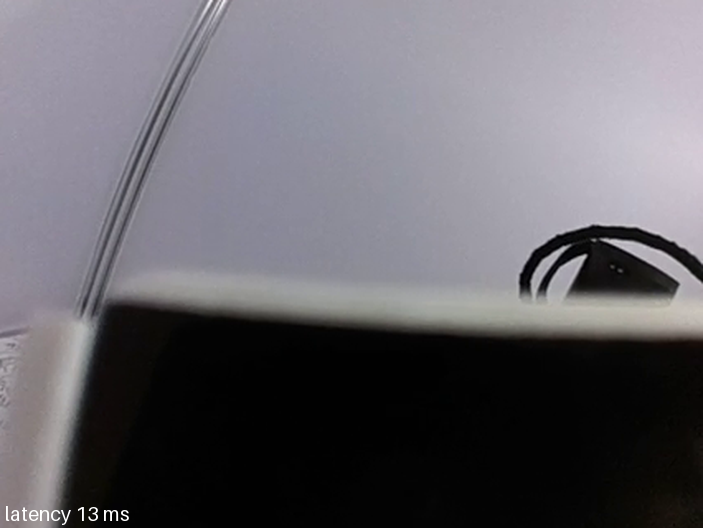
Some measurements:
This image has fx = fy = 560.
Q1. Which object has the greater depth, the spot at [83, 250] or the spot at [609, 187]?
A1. The spot at [83, 250], I'd say.

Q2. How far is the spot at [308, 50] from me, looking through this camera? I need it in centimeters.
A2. I'd say 81.4 centimeters.

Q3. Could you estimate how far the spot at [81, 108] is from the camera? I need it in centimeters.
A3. Approximately 71.7 centimeters.

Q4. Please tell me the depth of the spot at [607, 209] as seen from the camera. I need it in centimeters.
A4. The depth is 71.6 centimeters.

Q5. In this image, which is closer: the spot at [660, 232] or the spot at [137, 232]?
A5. I'd say the spot at [660, 232].

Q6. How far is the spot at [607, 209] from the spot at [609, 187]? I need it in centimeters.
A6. About 3.0 centimeters, straight-line.

